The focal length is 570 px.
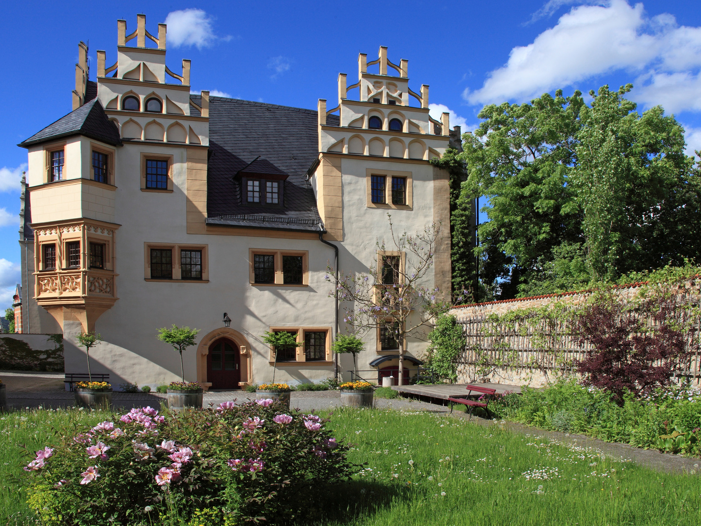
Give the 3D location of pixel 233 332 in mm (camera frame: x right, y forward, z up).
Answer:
(-4278, 20841, -2546)

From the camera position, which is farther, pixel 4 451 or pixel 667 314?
pixel 667 314

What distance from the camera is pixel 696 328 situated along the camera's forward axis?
34.8ft

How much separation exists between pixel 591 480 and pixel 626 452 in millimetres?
2706

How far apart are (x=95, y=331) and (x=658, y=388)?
16.7m

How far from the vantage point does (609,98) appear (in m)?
24.3

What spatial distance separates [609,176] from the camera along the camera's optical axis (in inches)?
810

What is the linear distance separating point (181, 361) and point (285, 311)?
4.09 meters

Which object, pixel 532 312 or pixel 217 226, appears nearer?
pixel 532 312

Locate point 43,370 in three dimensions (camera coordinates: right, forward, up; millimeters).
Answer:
(-16170, 30266, -5665)

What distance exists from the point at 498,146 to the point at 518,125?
1.47 meters

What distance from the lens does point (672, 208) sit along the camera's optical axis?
26.2 metres

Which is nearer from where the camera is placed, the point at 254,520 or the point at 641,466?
the point at 254,520

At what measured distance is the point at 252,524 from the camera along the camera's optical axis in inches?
198

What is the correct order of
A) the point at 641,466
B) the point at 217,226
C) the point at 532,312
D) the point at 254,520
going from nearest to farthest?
the point at 254,520, the point at 641,466, the point at 532,312, the point at 217,226

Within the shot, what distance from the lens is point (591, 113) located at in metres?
22.9

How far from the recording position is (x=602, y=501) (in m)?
5.60

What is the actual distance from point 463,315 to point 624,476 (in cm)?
1367

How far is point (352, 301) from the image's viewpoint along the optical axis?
868 inches

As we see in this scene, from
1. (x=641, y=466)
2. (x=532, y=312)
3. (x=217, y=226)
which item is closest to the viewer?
(x=641, y=466)

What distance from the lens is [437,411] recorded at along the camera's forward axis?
14140 mm

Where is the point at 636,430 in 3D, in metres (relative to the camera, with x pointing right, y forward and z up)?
(4.82, 9.43, -2.83)

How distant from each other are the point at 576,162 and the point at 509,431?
676 inches
